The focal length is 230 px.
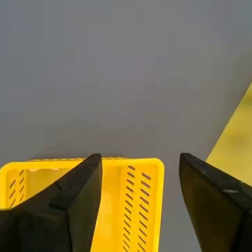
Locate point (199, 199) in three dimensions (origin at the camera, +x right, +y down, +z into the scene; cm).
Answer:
(2.7, 2.8, 8.5)

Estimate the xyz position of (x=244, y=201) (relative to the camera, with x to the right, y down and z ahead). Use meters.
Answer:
(0.033, 0.021, 0.063)

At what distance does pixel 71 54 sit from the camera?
0.633 feet

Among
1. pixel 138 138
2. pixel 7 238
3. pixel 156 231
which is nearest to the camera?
pixel 7 238

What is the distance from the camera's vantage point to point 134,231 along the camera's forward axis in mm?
205

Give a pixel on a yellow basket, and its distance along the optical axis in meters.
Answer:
(136, 199), 0.201 meters

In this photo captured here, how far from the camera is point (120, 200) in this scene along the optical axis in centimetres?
22.6

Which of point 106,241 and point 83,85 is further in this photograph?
point 106,241

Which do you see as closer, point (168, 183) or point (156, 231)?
point (156, 231)

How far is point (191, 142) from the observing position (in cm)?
24.4

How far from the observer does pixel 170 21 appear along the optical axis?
0.711 feet

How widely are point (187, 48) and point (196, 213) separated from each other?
18.0 cm

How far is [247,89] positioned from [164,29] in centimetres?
11.9

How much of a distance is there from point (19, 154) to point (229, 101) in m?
0.219

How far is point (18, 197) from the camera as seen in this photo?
0.169 meters

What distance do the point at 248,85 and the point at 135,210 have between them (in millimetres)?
185

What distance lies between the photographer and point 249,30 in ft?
0.808

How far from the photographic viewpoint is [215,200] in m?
0.074
